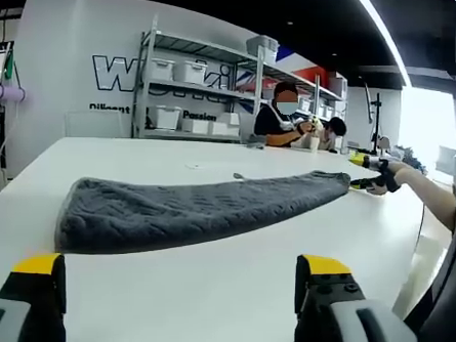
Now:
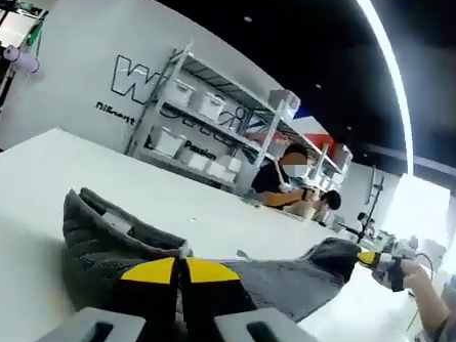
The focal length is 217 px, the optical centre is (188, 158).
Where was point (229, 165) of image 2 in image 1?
[230, 121]
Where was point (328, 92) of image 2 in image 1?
[302, 26]
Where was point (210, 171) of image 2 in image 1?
[214, 132]
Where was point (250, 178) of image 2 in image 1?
[251, 126]
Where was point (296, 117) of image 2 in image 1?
[279, 58]
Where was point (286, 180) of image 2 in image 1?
[285, 119]
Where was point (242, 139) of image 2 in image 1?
[235, 93]
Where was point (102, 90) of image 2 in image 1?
[91, 92]
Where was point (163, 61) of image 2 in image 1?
[136, 47]
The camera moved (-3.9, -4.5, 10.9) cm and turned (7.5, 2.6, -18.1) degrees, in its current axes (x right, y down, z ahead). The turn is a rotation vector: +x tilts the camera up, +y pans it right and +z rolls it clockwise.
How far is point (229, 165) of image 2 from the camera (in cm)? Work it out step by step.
In image 1: (230, 121)
Lens distortion: small
Corrected for the turn = (230, 121) rotated by (-7.5, -2.6, 18.1) degrees = (224, 162)
Shift in x = 224 - 229 = -5 px, too small to triangulate
Depth by eye: about 265.7 cm
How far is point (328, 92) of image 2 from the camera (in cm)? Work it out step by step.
In image 1: (302, 26)
Lens distortion: too large to triangulate
Depth by eye: about 304.4 cm
